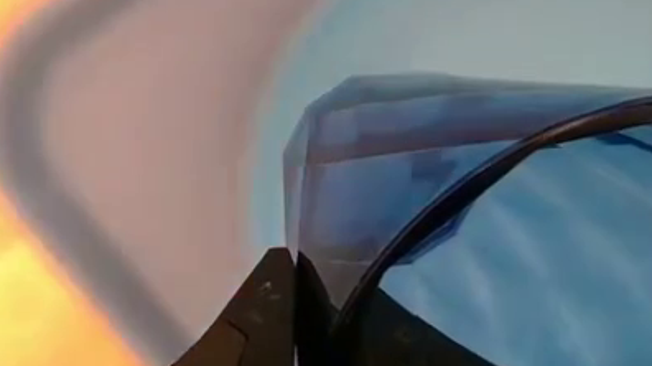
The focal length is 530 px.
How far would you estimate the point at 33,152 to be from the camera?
0.24 metres

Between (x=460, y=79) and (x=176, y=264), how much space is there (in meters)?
0.16

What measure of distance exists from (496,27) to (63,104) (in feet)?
0.65

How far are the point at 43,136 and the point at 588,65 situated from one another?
252mm

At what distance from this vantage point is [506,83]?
0.25 metres

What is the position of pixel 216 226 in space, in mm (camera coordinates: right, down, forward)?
(-55, 22, 260)

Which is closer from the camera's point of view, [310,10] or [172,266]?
[310,10]

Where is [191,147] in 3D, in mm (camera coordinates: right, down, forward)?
(-64, -17, 249)

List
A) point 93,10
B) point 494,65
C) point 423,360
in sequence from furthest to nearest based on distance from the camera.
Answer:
1. point 494,65
2. point 93,10
3. point 423,360

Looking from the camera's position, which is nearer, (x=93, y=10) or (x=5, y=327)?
(x=93, y=10)

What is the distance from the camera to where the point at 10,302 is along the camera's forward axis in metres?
0.26

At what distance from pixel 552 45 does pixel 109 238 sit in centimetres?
22.6

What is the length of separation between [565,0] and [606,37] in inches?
1.01

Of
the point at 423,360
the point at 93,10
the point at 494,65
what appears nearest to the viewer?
the point at 423,360

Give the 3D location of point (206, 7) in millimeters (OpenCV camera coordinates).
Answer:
(-53, -78, 231)

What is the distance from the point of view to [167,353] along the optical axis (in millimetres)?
277

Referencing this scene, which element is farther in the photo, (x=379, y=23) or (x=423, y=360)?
(x=379, y=23)

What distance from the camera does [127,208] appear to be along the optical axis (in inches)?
10.01

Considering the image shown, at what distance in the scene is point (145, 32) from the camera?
0.757 ft

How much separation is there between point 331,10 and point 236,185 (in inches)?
3.60

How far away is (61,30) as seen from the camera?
218 mm

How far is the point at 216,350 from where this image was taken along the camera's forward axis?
0.203 ft

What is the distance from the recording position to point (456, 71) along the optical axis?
24.5cm
